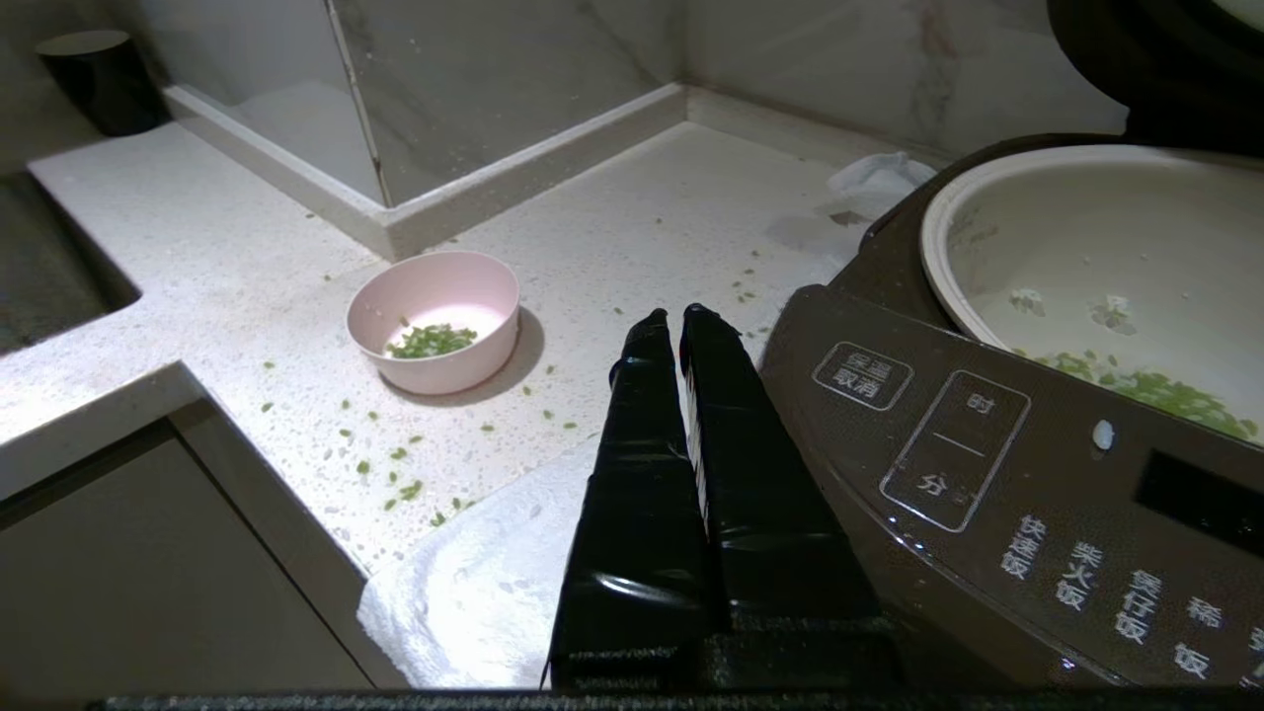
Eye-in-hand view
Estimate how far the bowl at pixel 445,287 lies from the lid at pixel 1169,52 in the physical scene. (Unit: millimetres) 446
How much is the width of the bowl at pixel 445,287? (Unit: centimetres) 12.0
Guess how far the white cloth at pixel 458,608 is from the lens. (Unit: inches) 12.4
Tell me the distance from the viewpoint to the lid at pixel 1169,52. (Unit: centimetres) 29.4
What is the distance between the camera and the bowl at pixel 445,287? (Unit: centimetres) 48.0
